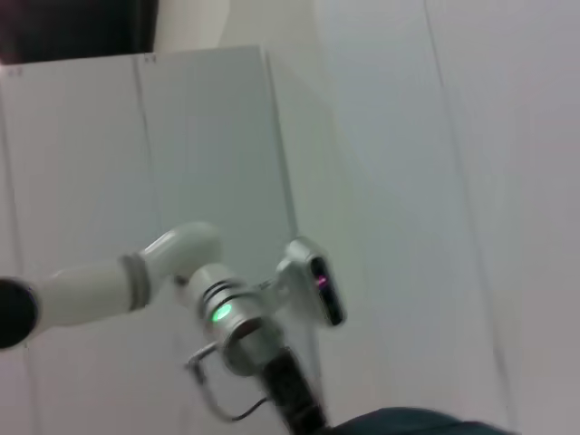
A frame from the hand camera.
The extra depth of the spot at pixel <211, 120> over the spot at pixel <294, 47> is 0.21 meters.
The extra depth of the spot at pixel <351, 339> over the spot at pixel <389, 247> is 0.25 meters.
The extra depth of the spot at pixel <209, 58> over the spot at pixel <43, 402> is 0.24 meters.
